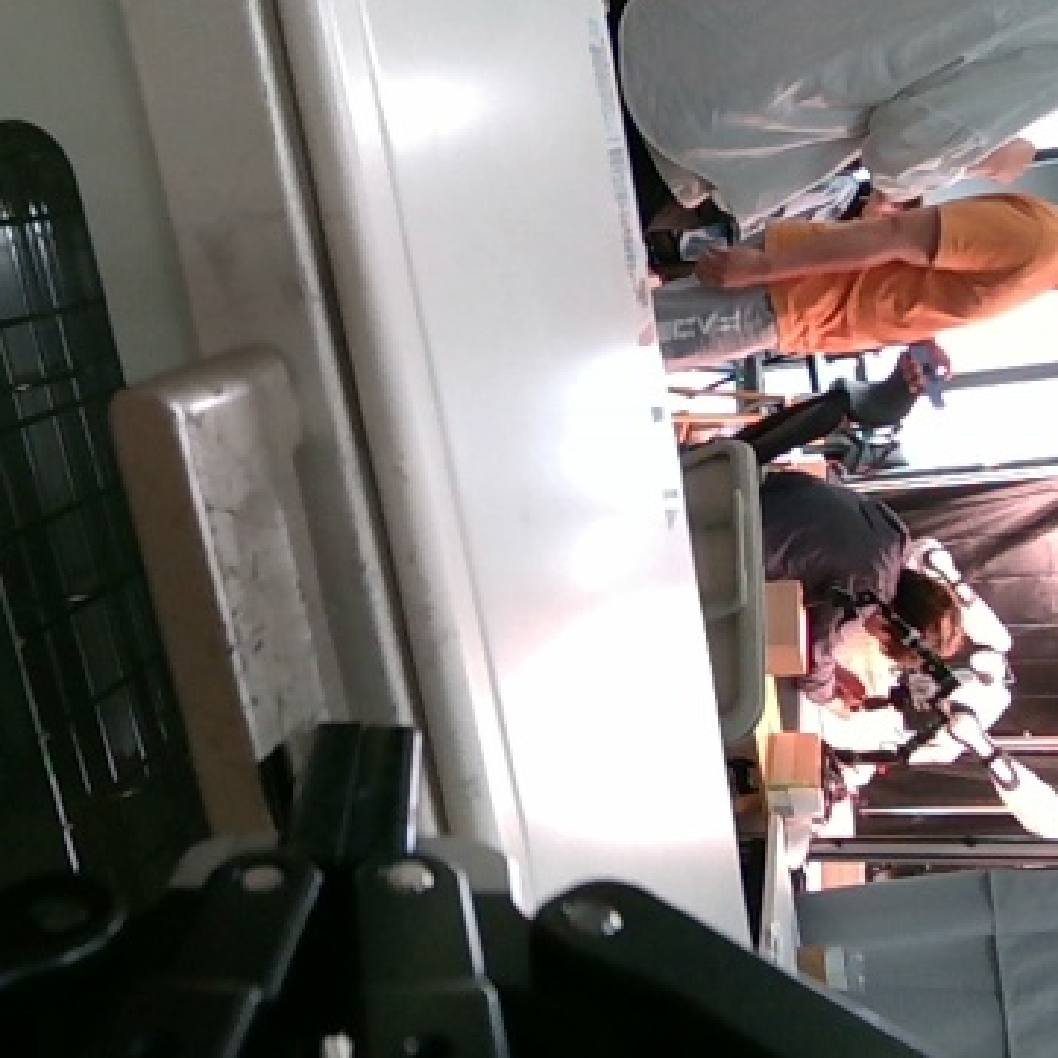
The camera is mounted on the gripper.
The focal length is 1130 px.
So how long's the handle? Give it in millimetres. Leave out the unit.

52

I want to know how far the handle is from the camera. Give it in millimetres. Leave out the unit.

146

